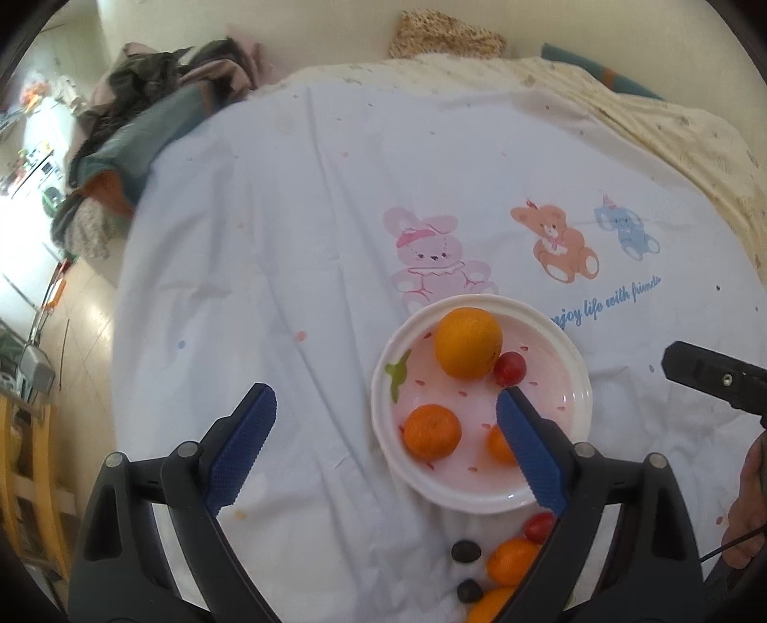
Ignore everything else; how wide is the big orange at pixel (x=467, y=338)?
(1) 12 cm
(2) 1 cm
(3) 3 cm
(4) 6 cm
(4) 6 cm
what is distance of the white cloth at pixel (x=262, y=254) to the camera
(1) 22 cm
(2) 32 cm
(2) 32 cm
What distance is the big orange at pixel (x=467, y=338) from the camera at?
(1) 34 cm
(2) 52 cm
(3) 78 cm
(4) 23 cm
(4) 23 cm
